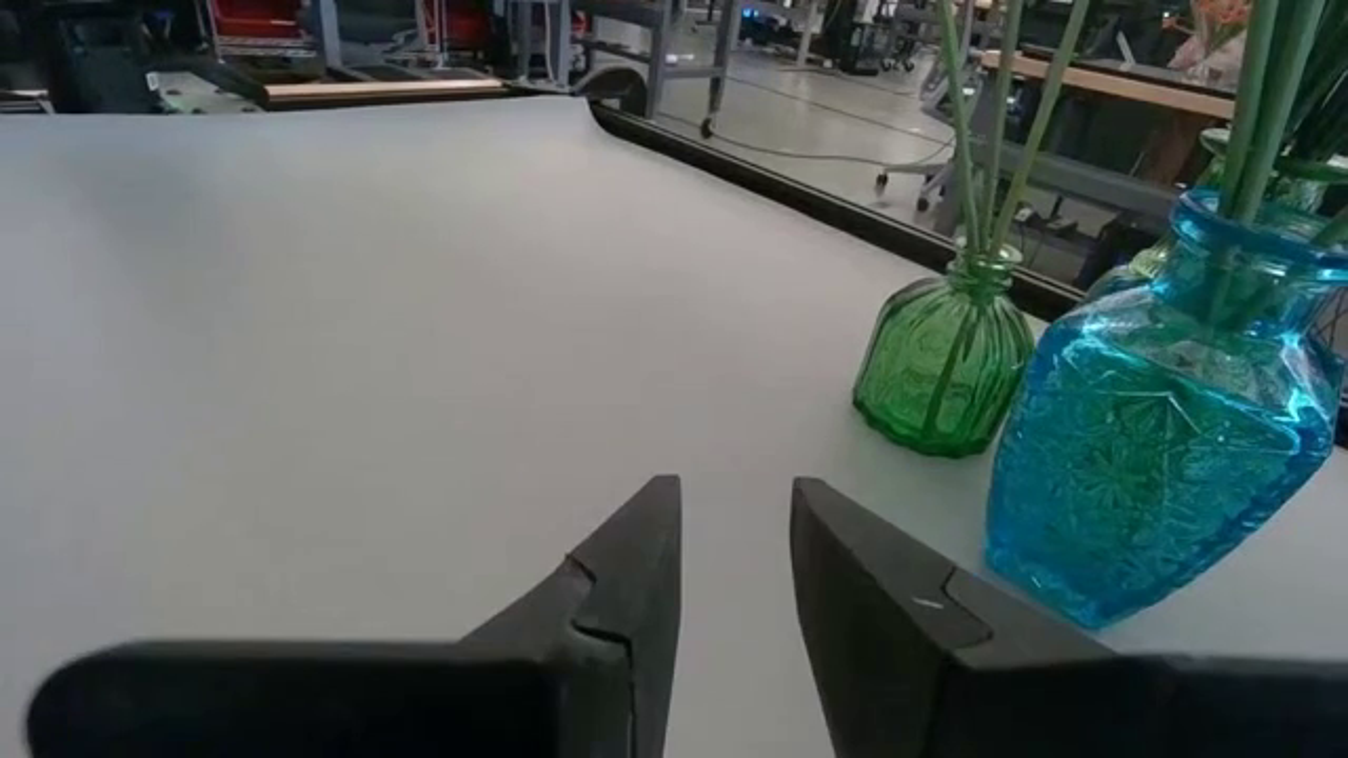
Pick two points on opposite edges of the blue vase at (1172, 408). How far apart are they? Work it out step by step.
Actual span: about 12.6 cm
Opposite edges: (1002, 574), (1335, 251)
Apparent span = sqrt((1335 - 1002)^2 + (574 - 251)^2) = 464 px
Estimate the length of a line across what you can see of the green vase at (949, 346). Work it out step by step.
Actual span: about 8.1 cm
Opposite edges: (909, 448), (985, 258)
Apparent span = sqrt((985 - 909)^2 + (448 - 258)^2) = 205 px
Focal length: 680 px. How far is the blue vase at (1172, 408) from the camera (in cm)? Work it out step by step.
Distance = focal length * actual span / apparent span = 680 * 12.6 / 464 = 18.5 cm
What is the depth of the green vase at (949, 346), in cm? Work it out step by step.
Distance = focal length * actual span / apparent span = 680 * 8.1 / 205 = 26.9 cm
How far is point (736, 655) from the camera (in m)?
0.189
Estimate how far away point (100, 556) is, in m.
0.183
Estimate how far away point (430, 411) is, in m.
0.256
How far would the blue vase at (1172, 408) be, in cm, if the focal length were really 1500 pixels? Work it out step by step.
Distance = focal length * actual span / apparent span = 1500 * 12.6 / 464 = 40.7 cm
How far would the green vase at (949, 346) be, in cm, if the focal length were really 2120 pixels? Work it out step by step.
Distance = focal length * actual span / apparent span = 2120 * 8.1 / 205 = 83.8 cm
